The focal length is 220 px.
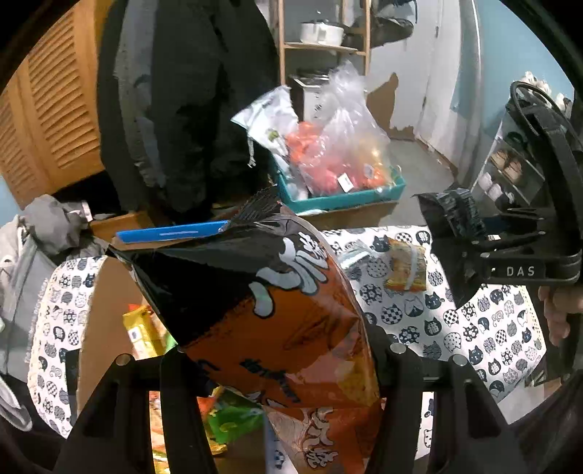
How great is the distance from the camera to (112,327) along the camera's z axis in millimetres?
223

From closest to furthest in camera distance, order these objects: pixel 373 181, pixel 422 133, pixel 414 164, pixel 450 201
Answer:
pixel 450 201
pixel 373 181
pixel 414 164
pixel 422 133

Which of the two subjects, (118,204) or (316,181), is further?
(118,204)

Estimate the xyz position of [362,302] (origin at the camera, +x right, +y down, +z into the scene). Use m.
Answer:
(0.114, 0.089, 0.335)

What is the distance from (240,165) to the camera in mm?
574

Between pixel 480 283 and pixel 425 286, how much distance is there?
0.196 meters

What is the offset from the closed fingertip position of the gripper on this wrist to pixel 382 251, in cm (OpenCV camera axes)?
(17.1, -2.5, 25.8)

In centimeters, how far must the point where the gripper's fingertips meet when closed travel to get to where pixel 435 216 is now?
14.3

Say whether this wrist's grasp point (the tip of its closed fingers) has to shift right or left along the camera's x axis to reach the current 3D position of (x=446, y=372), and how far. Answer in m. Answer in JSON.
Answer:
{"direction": "right", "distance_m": 0.060}

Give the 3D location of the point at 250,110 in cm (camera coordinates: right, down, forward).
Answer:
(-9.3, -31.6, 44.8)

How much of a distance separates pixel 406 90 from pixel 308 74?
1.194 m

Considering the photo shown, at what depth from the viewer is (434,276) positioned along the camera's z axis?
0.368 m

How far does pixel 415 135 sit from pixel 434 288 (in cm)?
180.5

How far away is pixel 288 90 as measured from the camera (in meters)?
0.525

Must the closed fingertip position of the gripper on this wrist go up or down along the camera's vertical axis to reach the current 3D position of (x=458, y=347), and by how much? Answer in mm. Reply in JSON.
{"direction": "down", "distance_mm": 141}

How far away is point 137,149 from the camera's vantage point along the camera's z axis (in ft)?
1.359

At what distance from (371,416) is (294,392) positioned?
0.104 ft

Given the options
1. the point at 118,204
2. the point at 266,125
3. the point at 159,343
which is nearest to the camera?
the point at 159,343

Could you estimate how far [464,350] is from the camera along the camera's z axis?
0.880 ft

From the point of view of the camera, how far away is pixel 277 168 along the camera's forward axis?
0.553 m

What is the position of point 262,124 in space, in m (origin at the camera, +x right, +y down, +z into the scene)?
(-0.065, -0.289, 0.475)

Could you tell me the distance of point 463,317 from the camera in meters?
0.311

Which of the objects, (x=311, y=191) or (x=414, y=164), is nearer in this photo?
(x=311, y=191)

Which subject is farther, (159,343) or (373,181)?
(373,181)

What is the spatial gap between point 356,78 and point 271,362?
51.4cm

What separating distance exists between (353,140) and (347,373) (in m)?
0.511

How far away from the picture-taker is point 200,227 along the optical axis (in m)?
0.274
